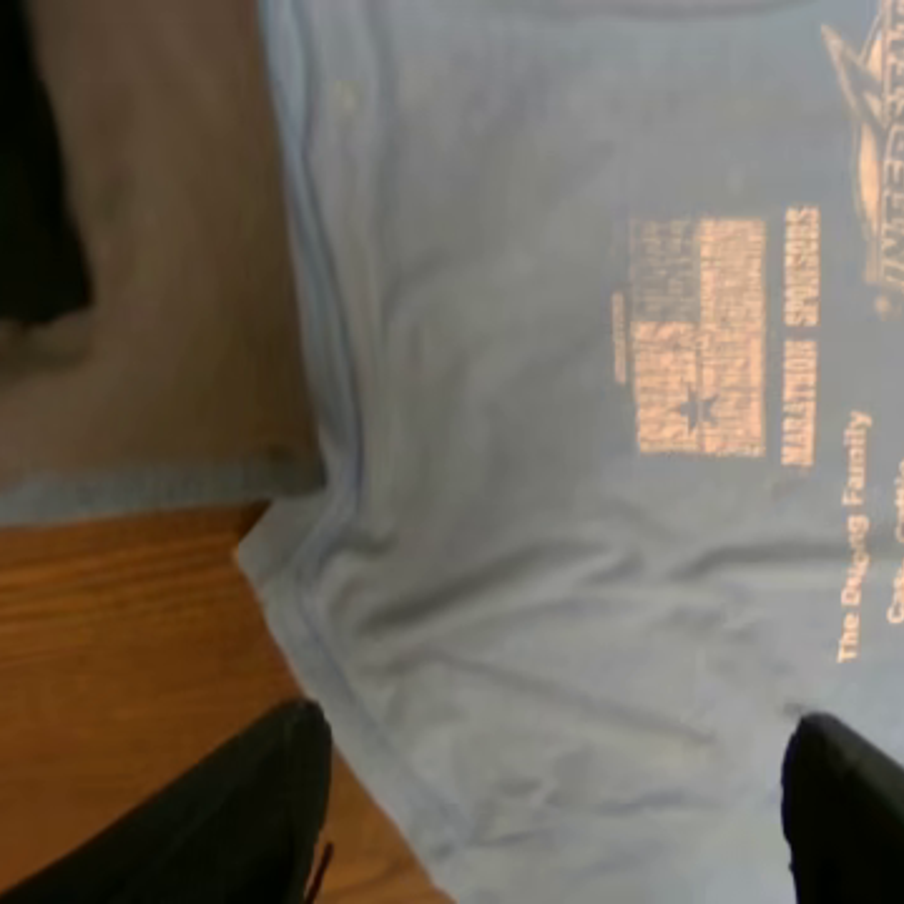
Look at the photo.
For alignment with the gray garment @ (837, 297), would you move the gripper left or right?
Answer:
Right.
How far away does the gray garment @ (837, 297) sit from the point where this was shot? I need it in mm.
Answer:
311 mm.
